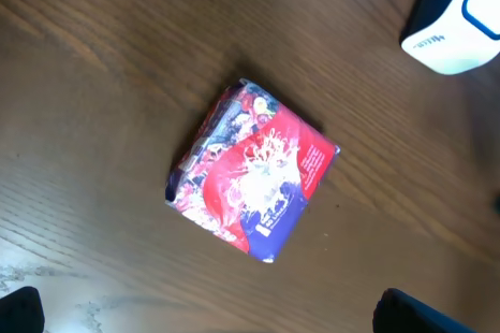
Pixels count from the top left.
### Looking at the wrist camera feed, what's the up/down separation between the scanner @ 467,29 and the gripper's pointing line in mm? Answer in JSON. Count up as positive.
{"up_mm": 59}

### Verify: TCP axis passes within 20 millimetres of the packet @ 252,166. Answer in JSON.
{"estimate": false}

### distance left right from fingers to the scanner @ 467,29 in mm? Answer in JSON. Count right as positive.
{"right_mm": 272}

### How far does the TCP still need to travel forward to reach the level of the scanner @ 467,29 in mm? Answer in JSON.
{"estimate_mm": 323}

